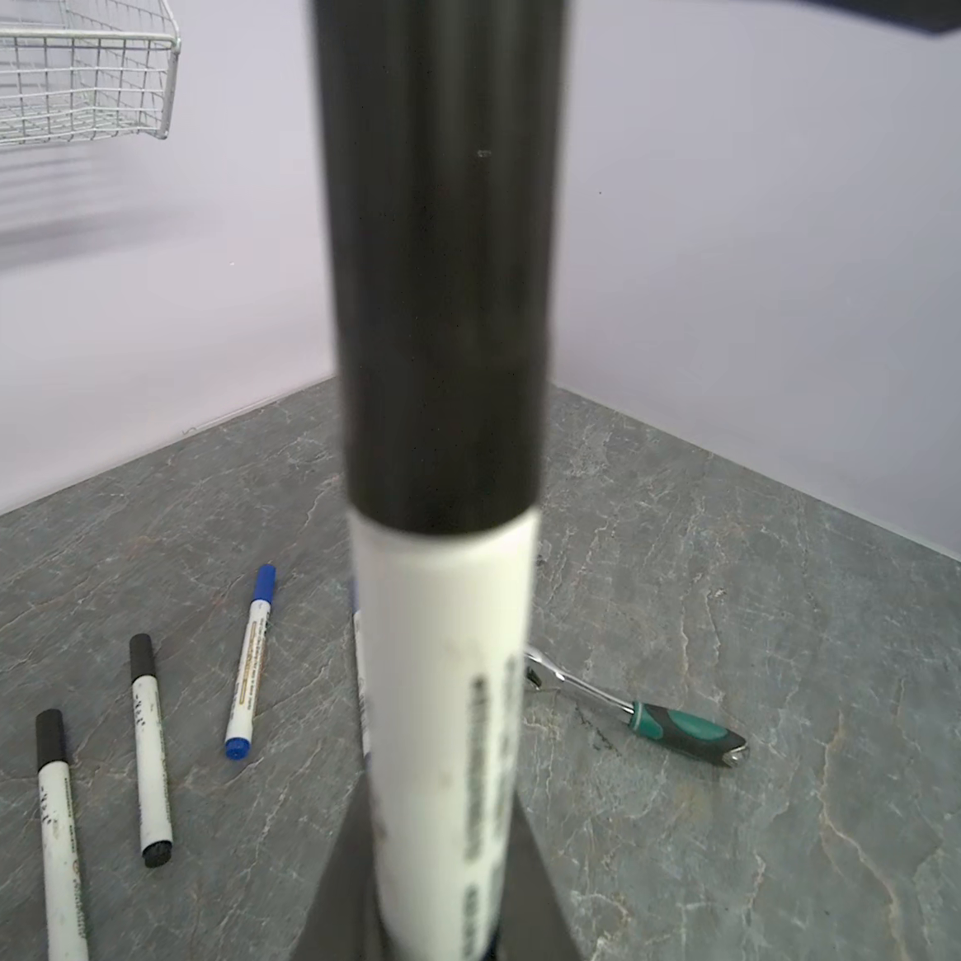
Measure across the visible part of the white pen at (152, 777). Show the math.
Physical span ≈ 13.5 cm
Edge pixels: (144, 633), (157, 866)
Span in pixels = √((157 - 144)² + (866 - 633)²) = 233 px
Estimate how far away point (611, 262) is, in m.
0.648
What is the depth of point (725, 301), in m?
0.581
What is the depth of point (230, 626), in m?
0.389
